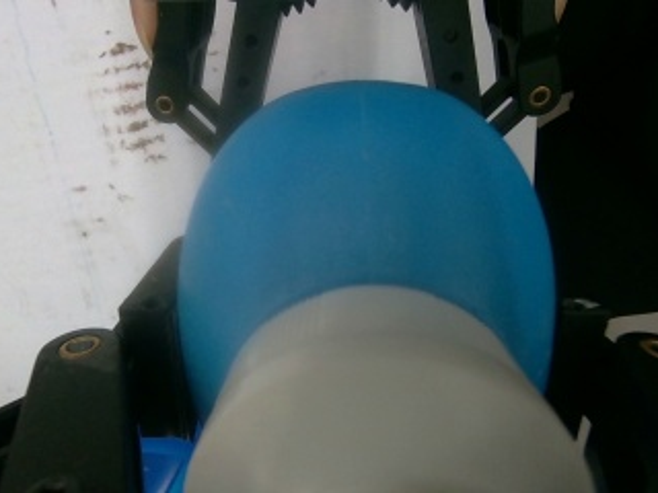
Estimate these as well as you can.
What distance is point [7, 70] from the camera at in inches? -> Around 10.4 in.
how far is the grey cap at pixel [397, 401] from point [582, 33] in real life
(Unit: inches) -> Around 15.7 in.
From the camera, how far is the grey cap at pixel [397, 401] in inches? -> Around 2.2 in.
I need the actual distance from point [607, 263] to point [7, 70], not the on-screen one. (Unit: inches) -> Around 18.9 in.
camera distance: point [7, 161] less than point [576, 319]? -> Nope.
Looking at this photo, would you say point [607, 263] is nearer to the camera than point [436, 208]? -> Nope.
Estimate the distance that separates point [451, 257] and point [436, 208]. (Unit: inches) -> Around 0.4 in.
